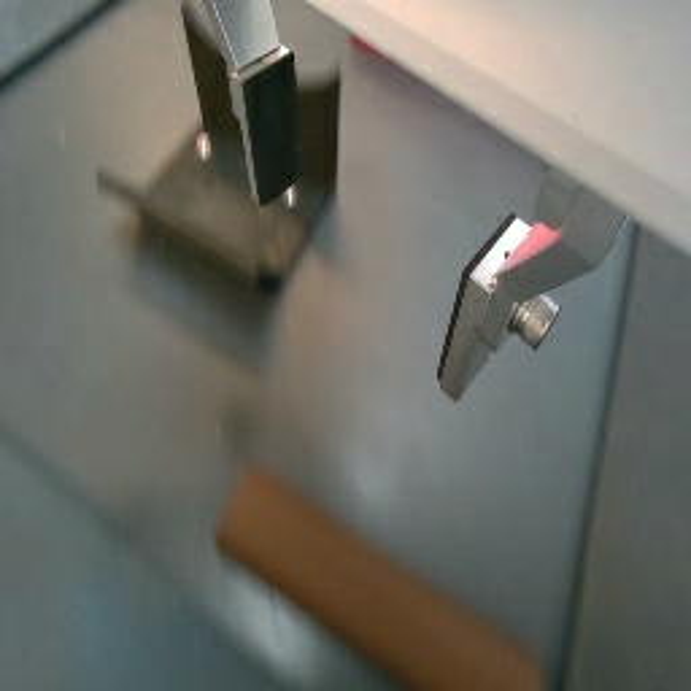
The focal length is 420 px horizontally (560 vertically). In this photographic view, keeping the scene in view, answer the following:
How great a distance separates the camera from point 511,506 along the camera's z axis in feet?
0.75

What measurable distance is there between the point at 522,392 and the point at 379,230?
12.8cm

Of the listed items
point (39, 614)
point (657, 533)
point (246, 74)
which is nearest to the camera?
point (246, 74)

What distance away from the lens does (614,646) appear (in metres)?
0.18

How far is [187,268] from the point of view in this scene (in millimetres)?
285

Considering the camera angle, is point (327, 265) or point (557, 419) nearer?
point (557, 419)

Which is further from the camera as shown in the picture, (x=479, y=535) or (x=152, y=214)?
(x=152, y=214)

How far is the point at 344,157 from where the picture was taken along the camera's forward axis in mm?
335

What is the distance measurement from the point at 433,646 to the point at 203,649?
98 mm

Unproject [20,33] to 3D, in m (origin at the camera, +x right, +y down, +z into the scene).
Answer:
(-0.271, -0.200, 0.358)

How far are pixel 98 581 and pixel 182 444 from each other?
66 millimetres

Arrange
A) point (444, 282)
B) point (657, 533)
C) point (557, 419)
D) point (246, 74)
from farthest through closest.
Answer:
point (444, 282)
point (557, 419)
point (657, 533)
point (246, 74)

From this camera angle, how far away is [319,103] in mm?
272

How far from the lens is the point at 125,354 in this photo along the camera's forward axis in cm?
25.7

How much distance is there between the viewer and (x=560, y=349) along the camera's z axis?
271 millimetres

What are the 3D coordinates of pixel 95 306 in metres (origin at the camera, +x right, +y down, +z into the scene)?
(-0.156, -0.019, 0.270)

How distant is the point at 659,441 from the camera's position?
0.22m

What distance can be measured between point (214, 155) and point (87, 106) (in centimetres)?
12.6

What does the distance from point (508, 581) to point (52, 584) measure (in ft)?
0.69

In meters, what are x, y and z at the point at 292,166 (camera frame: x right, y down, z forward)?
(-0.018, -0.054, 0.168)

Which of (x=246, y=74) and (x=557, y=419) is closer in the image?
(x=246, y=74)

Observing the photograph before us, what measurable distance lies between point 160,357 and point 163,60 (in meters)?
0.24

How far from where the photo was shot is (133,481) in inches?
8.91
